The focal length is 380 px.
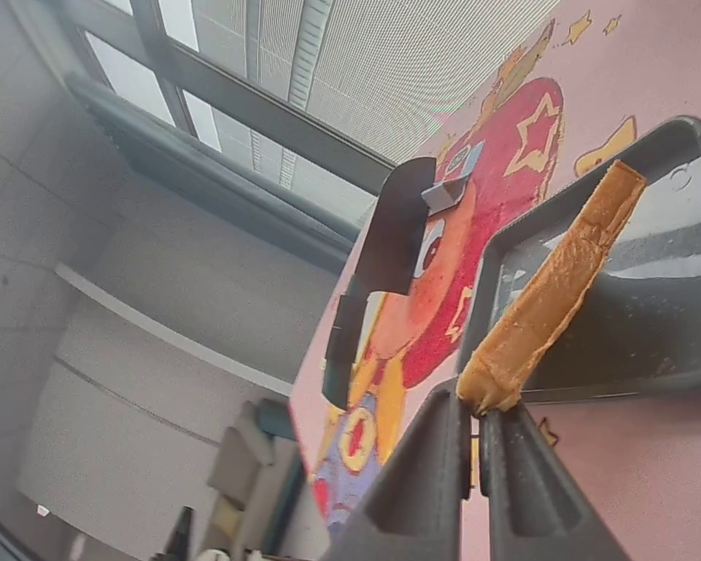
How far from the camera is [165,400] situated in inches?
149.01

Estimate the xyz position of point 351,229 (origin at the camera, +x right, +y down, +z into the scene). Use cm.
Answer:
(-0.1, -31.7, 242.8)

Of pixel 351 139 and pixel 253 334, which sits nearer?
pixel 351 139

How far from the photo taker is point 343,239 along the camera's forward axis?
7.983 ft

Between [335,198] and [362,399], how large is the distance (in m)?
2.199

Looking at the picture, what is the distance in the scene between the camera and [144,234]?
12.407 feet

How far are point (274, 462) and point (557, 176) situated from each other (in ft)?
12.389

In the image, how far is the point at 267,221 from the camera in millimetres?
2549

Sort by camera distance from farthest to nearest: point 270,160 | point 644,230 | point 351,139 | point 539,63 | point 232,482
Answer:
point 232,482, point 270,160, point 351,139, point 539,63, point 644,230

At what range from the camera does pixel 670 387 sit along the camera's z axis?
0.080m

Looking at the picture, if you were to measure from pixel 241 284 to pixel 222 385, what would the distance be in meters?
1.004

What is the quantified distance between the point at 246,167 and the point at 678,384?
2.557 m

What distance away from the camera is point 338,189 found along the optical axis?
97.73 inches

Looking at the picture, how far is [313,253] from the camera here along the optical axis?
3016mm

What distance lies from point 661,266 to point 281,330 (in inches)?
157.67

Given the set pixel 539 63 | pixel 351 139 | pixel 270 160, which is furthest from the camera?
pixel 270 160

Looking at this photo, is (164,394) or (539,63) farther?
(164,394)

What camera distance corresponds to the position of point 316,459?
0.478 m

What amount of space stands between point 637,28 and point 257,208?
2.402m

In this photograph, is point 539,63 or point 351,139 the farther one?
point 351,139

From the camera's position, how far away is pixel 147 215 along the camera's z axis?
148.92 inches

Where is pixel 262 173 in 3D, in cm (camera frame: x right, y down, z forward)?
(-58.1, -66.1, 244.4)

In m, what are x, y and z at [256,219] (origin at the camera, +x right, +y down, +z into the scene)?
(-0.679, -0.416, 2.778)
